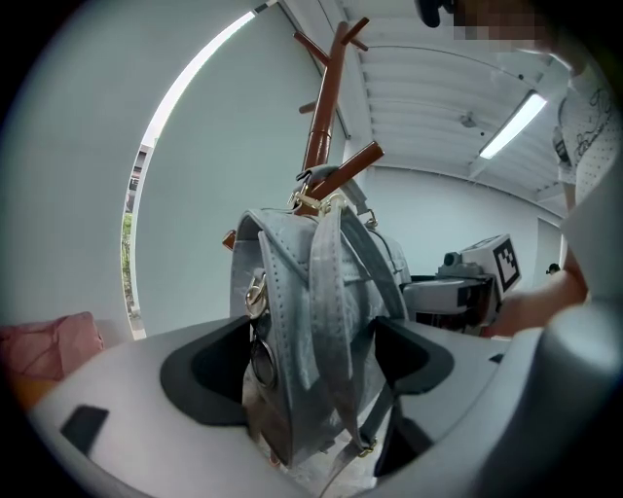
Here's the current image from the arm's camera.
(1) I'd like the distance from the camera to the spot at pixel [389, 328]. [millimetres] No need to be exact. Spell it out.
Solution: Ninety-three millimetres.
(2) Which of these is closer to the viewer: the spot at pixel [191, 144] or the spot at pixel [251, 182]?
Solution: The spot at pixel [191, 144].
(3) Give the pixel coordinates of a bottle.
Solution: Not in this picture.
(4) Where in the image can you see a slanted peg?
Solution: [346, 173]
